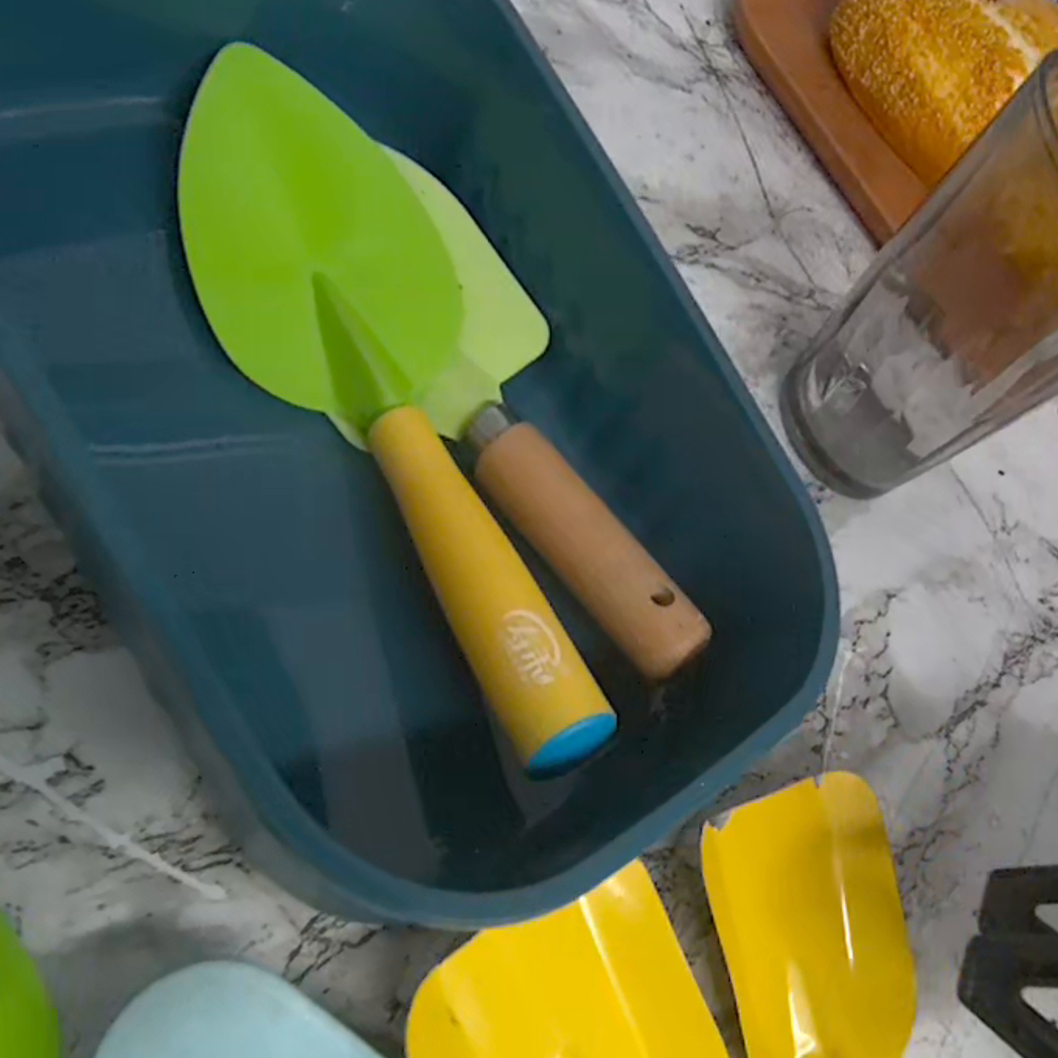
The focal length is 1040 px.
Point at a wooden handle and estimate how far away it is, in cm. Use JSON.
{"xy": [588, 547], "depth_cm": 28.5}
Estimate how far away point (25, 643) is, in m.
0.22
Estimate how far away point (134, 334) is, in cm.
25.7
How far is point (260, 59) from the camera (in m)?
0.29
